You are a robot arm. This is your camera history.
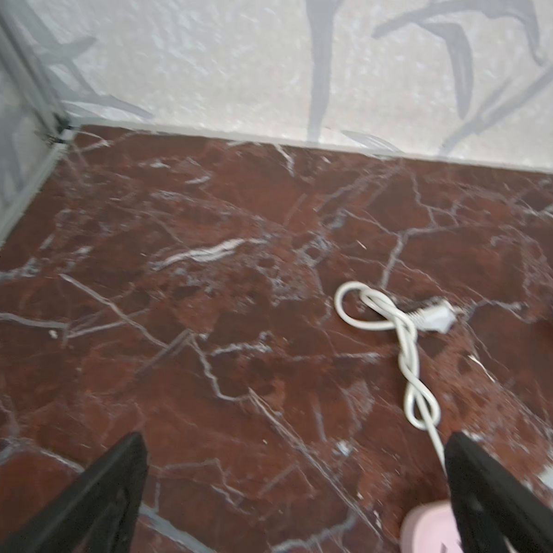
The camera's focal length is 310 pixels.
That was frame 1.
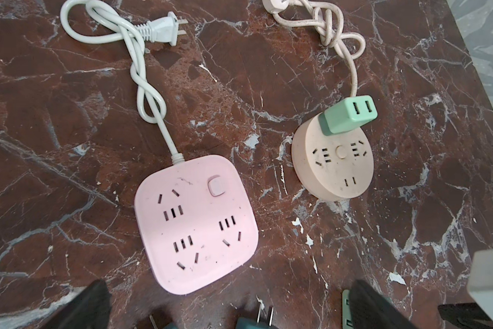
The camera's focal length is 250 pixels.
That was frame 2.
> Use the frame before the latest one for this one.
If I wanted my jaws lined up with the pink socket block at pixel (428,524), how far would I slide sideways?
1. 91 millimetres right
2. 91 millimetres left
1.
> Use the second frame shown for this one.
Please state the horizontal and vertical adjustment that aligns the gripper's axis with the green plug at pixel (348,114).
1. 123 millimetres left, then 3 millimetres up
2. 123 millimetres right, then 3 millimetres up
2.
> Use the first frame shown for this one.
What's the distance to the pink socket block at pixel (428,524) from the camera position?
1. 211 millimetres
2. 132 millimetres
1.
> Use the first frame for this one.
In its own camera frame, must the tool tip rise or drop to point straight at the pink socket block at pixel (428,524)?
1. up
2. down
2.
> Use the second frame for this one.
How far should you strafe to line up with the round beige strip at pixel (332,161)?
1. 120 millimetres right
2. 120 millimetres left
1.
